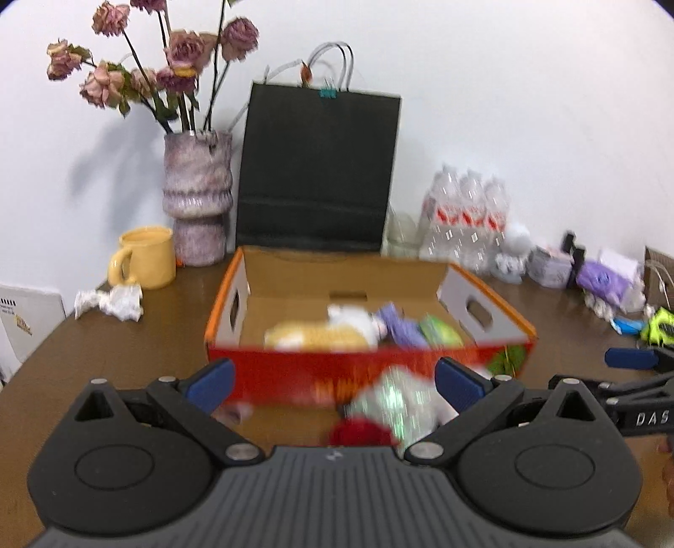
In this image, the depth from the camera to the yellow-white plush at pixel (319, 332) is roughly 28.7 centimetres.
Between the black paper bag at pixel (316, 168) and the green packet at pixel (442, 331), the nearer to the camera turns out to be the green packet.
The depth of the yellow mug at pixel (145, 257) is 41.2 centimetres.
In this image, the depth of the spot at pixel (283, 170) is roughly 48.5 centimetres.
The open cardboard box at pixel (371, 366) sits 25.3 centimetres from the camera.
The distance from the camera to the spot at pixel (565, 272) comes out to 65.3 centimetres.
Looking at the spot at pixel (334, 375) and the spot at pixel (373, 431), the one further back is the spot at pixel (334, 375).
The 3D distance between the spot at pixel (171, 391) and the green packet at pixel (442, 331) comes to 31.5 centimetres.
